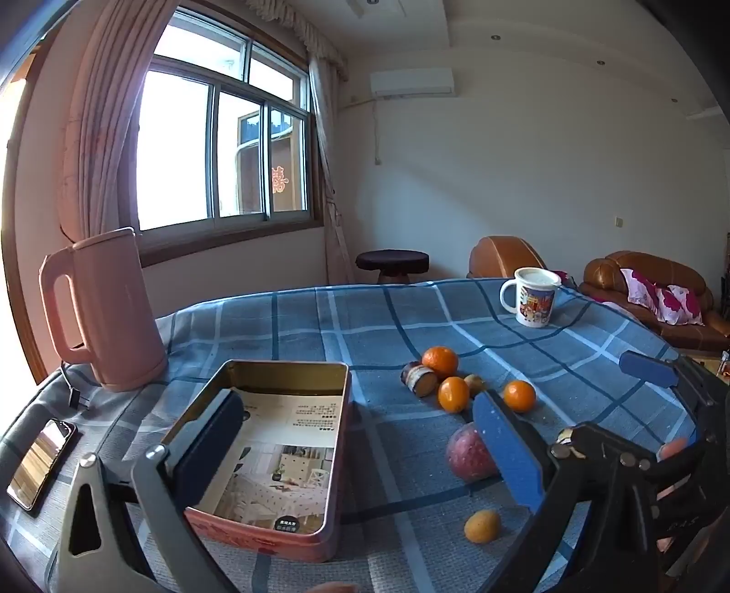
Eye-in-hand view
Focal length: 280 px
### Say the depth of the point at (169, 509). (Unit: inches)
1.7

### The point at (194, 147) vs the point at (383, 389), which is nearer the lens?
point at (383, 389)

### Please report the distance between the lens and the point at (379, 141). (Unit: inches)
89.3

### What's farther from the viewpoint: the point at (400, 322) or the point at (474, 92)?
point at (474, 92)

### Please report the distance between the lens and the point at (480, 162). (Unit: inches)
80.9

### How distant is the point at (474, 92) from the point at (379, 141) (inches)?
42.3

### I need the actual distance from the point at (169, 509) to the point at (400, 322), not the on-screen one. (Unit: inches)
17.7

